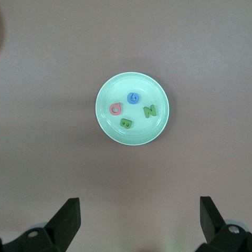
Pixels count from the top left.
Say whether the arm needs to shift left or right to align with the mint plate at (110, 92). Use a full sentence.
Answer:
To reach the mint plate at (110, 92), the hand has to go left.
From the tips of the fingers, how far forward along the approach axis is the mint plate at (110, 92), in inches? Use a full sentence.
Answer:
Along the gripper's pointing direction, the mint plate at (110, 92) lies ahead of the fingertips by 15.9 in.
